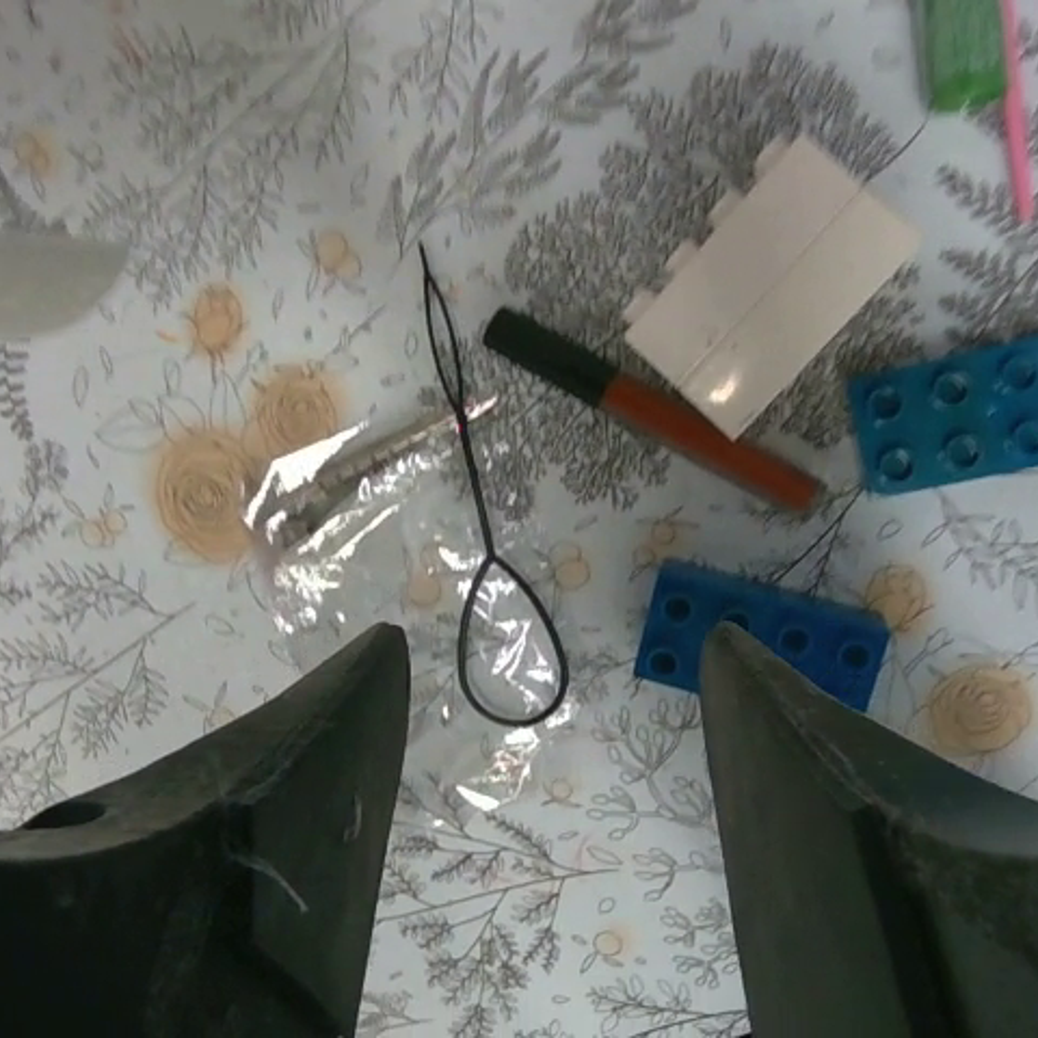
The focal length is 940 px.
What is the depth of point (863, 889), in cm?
6.9
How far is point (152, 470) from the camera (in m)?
0.307
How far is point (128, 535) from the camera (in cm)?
31.4
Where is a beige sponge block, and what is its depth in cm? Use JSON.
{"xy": [773, 280], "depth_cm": 22.6}
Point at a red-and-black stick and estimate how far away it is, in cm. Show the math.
Location: (649, 411)
Edge pixels: (489, 322), (815, 501)
Size in the image = sqrt((815 - 489)^2 + (501 - 322)^2) = 372 px
Actual size: about 10.3 cm
Depth = focal length * actual size / size in the image = 940 * 10.3 / 372 = 26.0 cm
